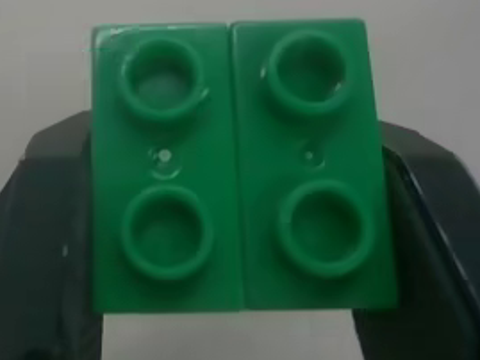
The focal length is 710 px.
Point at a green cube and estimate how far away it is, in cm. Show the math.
Position in the image: (165, 173)
Edges: (93, 169), (236, 167)
Apparent size = √((236 - 93)² + (169 - 167)²) = 143 px
Physical size ≈ 1.6 cm
Depth = focal length × physical size / apparent size = 710 × 1.6 / 143 = 7.9 cm
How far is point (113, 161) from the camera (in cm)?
8.0
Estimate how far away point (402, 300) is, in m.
0.073
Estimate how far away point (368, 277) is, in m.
0.074
